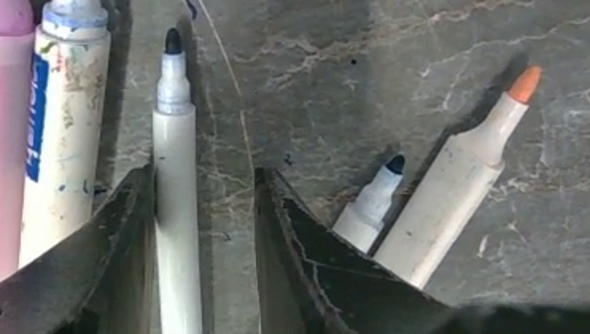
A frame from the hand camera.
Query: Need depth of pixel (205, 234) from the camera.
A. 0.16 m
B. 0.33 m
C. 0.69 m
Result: A
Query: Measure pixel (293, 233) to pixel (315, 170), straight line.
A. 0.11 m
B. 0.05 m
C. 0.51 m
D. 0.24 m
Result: B
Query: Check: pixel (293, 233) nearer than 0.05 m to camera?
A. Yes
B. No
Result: B
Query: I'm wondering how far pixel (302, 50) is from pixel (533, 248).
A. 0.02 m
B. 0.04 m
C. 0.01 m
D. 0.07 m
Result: D
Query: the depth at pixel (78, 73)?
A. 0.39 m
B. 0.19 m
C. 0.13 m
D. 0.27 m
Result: C
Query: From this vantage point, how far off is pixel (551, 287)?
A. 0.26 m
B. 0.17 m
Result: B
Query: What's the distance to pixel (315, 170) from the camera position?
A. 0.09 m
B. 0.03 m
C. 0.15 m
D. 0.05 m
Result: C
